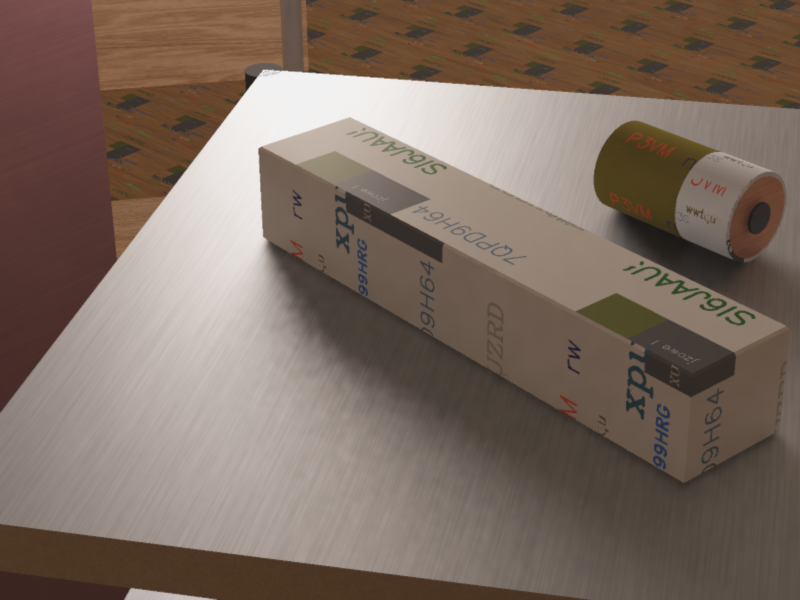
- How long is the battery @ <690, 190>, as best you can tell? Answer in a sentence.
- At full length, the battery @ <690, 190> measures close to 68mm.
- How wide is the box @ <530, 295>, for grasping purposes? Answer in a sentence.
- The width across the box @ <530, 295> works out to 54mm.
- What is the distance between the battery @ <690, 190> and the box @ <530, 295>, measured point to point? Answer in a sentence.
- The box @ <530, 295> lies at a distance from the battery @ <690, 190> of about 109mm.
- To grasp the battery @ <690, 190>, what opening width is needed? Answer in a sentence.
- Side to side, the width of the battery @ <690, 190> is about 32mm.
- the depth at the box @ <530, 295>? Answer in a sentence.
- Along the camera's viewing axis, the box @ <530, 295> is 528mm out.
